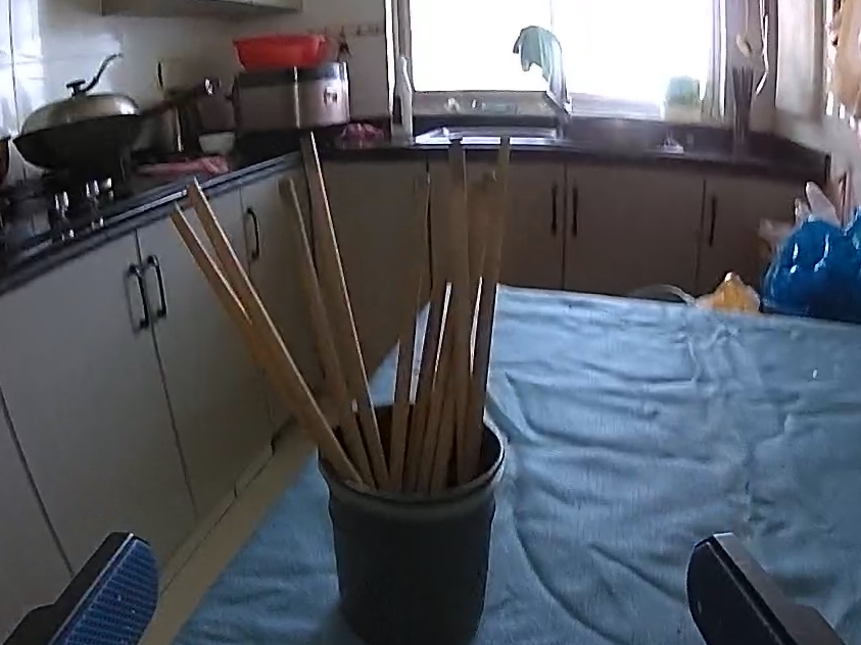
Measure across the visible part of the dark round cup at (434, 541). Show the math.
Actual span ~ 7.1 cm
Edge pixels: (334, 556), (491, 534)
Apparent span = sqrt((491 - 334)**2 + (556 - 534)**2) = 159 px
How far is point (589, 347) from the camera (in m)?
0.60
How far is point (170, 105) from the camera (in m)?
1.17
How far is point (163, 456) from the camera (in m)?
1.21
